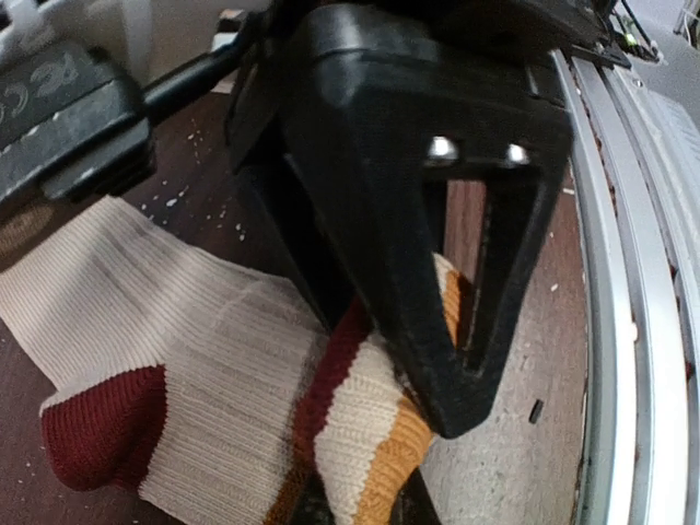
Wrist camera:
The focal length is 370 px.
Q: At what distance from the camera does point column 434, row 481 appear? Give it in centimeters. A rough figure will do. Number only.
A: 10
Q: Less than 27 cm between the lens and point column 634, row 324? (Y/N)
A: Y.
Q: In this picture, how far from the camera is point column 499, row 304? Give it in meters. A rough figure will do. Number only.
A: 0.07
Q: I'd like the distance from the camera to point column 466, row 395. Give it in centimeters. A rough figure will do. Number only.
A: 7
